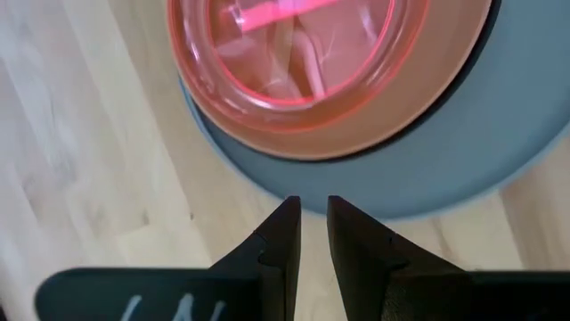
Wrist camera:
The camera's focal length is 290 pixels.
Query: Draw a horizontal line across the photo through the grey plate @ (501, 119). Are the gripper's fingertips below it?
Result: Yes.
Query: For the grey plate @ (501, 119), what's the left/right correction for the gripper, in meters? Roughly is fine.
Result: Looks like 0.12 m to the right.
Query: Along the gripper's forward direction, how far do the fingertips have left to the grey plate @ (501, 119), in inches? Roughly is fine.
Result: About 3 in.
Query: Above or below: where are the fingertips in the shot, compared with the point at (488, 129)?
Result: The fingertips appear below the point at (488, 129) in the shot.
